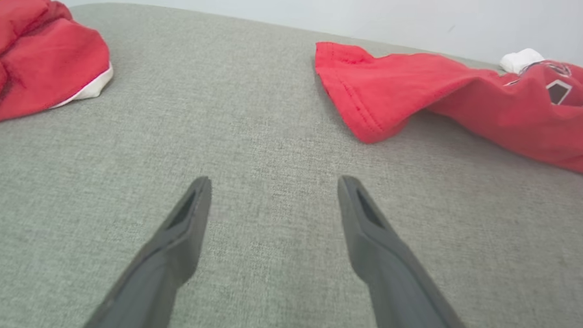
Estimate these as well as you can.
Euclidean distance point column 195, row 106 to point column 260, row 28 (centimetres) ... 19.4
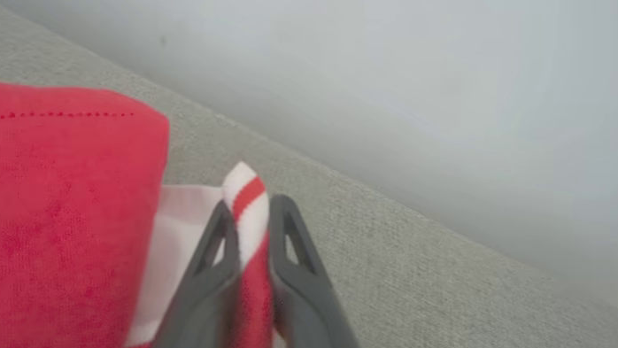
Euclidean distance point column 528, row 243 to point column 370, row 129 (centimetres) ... 17.3
